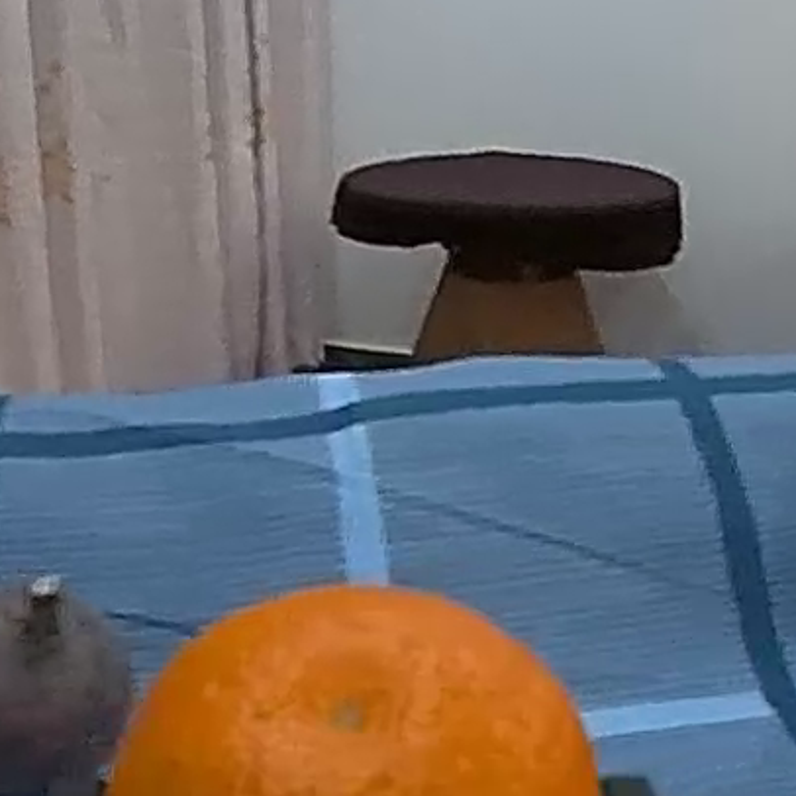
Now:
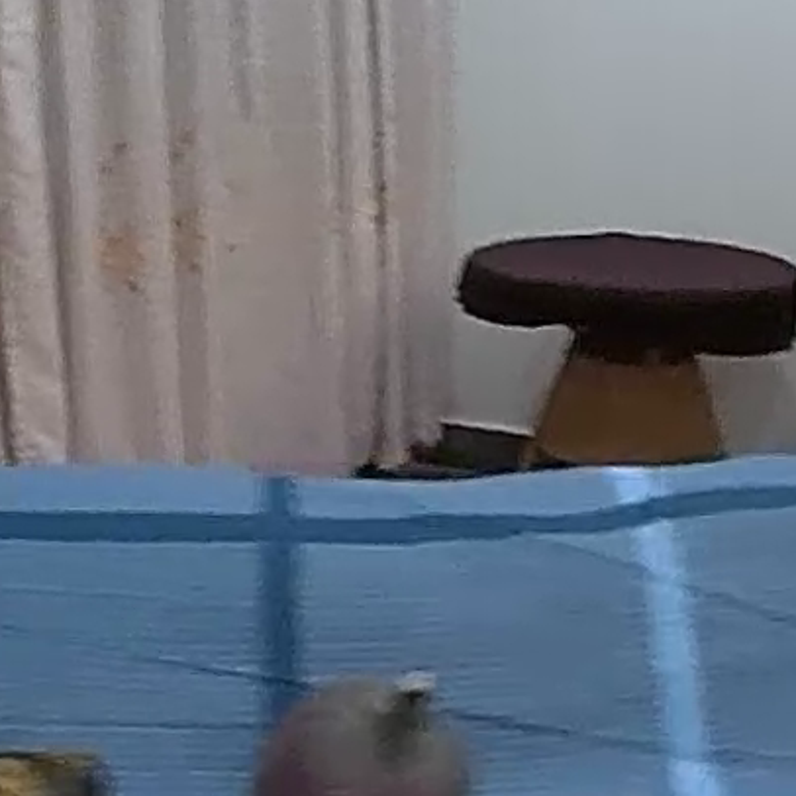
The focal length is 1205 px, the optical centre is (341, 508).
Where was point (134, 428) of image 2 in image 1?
[6, 360]
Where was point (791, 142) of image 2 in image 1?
[672, 58]
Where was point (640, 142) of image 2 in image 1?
[520, 61]
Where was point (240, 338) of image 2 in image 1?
[114, 267]
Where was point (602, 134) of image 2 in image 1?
[482, 54]
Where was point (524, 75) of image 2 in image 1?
out of view
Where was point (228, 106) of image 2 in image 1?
[97, 37]
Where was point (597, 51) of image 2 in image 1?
out of view
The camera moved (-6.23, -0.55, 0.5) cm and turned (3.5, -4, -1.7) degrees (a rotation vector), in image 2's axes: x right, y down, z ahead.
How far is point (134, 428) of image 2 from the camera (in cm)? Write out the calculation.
Same point in image 1: (6, 360)
Lens distortion: too large to triangulate
Depth by eye ≈ 176.4 cm
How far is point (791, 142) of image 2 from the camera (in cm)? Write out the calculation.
Same point in image 1: (672, 58)
Lens distortion: too large to triangulate
Depth by eye ≈ 224.1 cm
